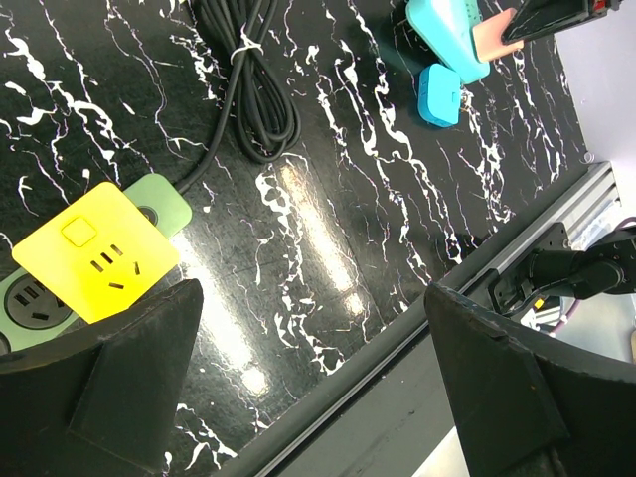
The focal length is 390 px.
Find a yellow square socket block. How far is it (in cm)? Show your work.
Location: (97, 253)
Opposite edges: (54, 292), (141, 214)
Span in the image = √((141 - 54)² + (292 - 214)²) = 117 px
Actual span ≈ 5.8 cm
Depth = focal length × actual span / span in the image = 390 × 5.8 / 117 = 19.3 cm
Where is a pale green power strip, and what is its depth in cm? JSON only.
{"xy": [153, 194], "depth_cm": 27.5}
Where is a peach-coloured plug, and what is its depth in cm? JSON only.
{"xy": [487, 34], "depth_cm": 43.0}
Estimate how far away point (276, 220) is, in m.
0.36
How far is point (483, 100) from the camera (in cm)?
51.5
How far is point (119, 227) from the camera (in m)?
0.21
